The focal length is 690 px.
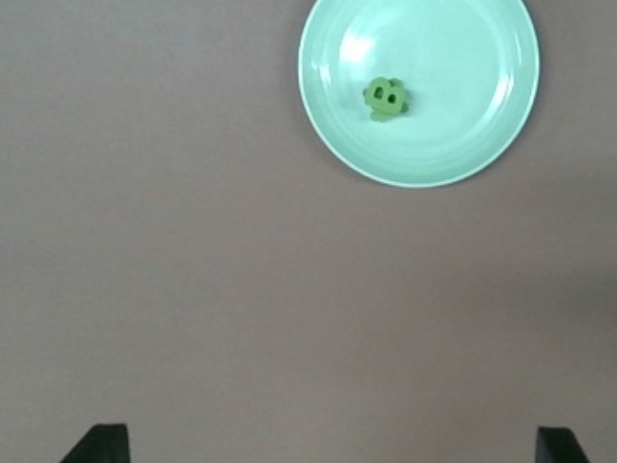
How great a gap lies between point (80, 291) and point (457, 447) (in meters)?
0.386

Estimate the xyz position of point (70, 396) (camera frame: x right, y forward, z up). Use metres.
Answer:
(-0.229, 0.699, -0.159)

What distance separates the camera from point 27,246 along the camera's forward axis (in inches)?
26.49

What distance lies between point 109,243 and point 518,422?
16.44 inches

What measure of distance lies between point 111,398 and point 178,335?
0.096 m

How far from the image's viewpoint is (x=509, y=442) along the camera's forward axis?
0.644m

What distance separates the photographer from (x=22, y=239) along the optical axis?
0.672m

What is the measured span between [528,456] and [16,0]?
62.6 centimetres

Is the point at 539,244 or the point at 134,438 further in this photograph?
the point at 134,438

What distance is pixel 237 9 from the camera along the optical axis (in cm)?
59.9

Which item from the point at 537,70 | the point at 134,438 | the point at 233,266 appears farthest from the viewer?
the point at 134,438

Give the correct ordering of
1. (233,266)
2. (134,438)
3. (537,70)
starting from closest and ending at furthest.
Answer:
(537,70) → (233,266) → (134,438)

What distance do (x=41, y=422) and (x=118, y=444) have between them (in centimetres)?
61.6

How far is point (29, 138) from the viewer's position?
65.0 cm

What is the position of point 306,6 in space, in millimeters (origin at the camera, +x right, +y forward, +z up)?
(-1, 589, 194)

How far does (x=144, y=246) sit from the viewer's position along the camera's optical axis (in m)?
0.656

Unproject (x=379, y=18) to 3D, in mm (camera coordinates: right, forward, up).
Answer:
(61, 577, 181)

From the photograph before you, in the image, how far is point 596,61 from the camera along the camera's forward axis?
0.562 meters

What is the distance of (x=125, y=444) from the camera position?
0.164 metres

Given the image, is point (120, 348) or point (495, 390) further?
point (120, 348)

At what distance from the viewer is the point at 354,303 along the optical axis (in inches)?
25.12

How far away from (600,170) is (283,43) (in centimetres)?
29.8

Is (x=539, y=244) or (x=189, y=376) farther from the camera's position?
(x=189, y=376)
